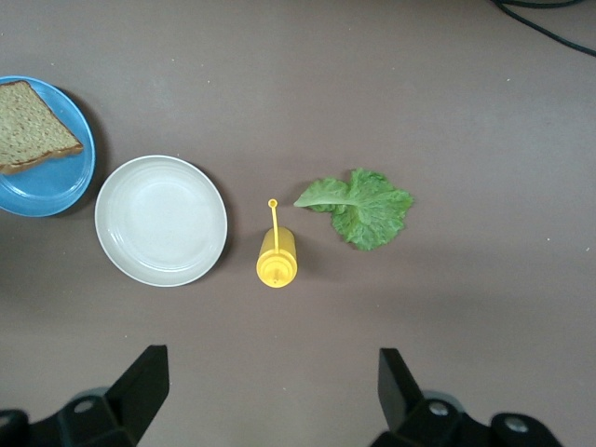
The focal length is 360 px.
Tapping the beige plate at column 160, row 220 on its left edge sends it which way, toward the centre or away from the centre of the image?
Toward the centre
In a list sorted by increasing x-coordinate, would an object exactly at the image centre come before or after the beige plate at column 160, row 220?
After
